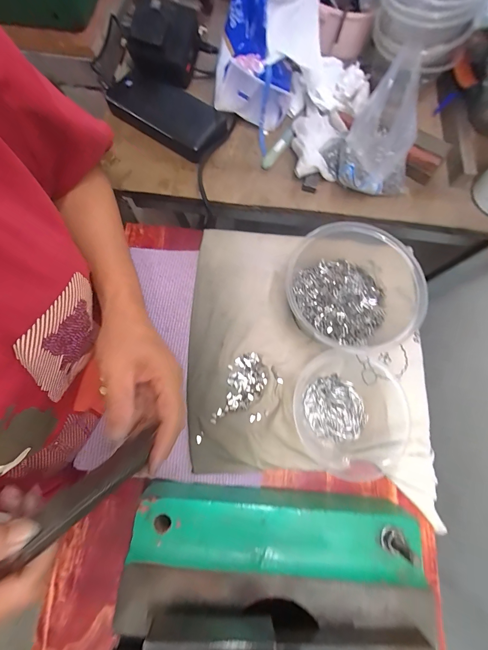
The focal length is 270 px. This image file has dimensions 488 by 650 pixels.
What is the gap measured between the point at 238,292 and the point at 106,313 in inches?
6.36

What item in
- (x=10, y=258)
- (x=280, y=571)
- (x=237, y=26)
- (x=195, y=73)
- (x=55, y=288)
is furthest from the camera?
(x=195, y=73)

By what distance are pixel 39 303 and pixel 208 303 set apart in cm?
18.4

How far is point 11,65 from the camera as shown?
154mm

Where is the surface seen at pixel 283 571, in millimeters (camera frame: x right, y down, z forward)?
(33, 206, 227)

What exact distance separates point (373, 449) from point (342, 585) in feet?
0.402

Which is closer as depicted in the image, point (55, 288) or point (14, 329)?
point (14, 329)

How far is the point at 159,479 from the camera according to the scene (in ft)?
0.960

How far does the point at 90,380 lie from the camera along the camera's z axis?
11.09 inches

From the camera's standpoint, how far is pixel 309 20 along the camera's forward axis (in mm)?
329

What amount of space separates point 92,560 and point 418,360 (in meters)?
0.426

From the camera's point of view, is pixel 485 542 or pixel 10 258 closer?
pixel 10 258

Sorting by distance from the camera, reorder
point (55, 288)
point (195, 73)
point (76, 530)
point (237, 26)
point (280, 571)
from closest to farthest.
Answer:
point (55, 288) → point (280, 571) → point (76, 530) → point (237, 26) → point (195, 73)

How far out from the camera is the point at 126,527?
0.949 ft

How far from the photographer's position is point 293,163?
367 millimetres

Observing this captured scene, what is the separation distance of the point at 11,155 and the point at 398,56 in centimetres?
43.8

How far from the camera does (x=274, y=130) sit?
14.84 inches

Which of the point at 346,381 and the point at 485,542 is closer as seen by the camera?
the point at 346,381

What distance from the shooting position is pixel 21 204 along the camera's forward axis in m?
0.171

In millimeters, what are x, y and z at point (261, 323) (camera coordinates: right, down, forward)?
(21, -2, 334)

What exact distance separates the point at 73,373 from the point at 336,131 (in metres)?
0.427

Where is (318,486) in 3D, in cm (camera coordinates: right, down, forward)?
(8.4, 18.2, 30.7)

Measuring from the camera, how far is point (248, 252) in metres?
0.366
